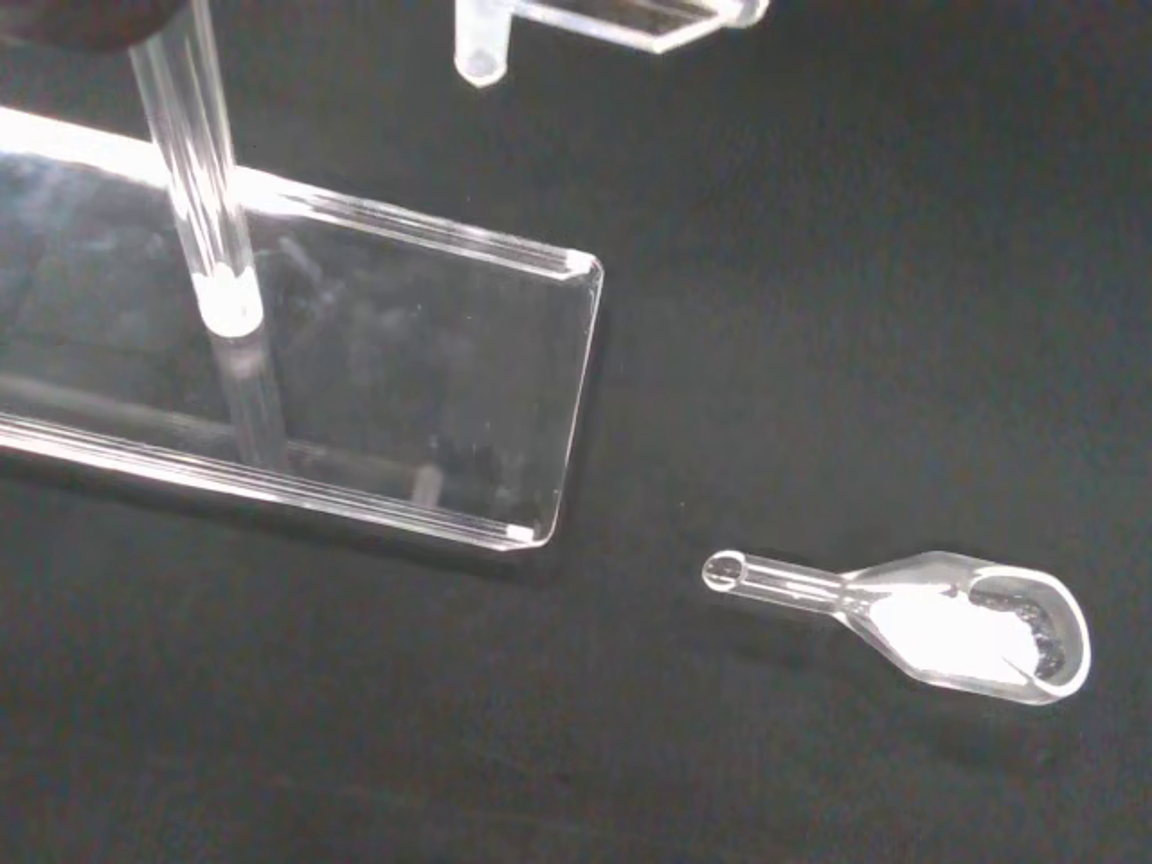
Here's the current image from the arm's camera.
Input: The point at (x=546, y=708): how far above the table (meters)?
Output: 0.000 meters
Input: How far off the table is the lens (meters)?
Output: 0.285 meters
